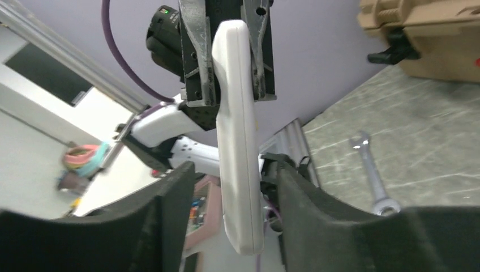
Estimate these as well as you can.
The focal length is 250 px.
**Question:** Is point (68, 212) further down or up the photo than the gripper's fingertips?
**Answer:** down

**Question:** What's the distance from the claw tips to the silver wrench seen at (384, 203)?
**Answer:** 38.6 cm

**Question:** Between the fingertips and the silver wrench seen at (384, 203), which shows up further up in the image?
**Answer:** the fingertips

